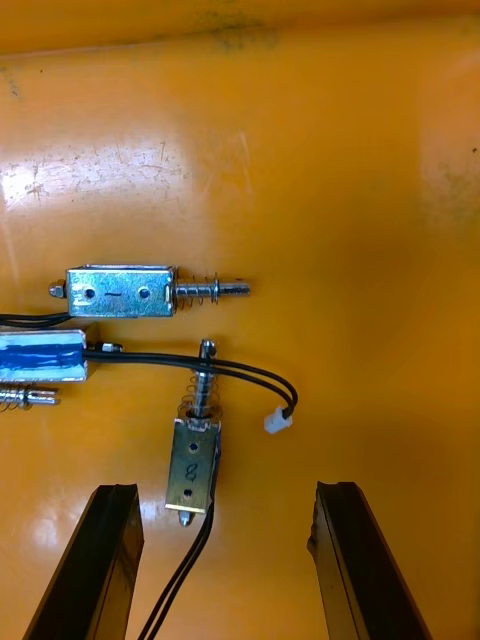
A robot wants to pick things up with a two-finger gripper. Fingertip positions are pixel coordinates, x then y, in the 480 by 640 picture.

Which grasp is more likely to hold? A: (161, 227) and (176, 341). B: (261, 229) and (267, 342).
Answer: A

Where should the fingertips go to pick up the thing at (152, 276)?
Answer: [[162, 229], [166, 343]]

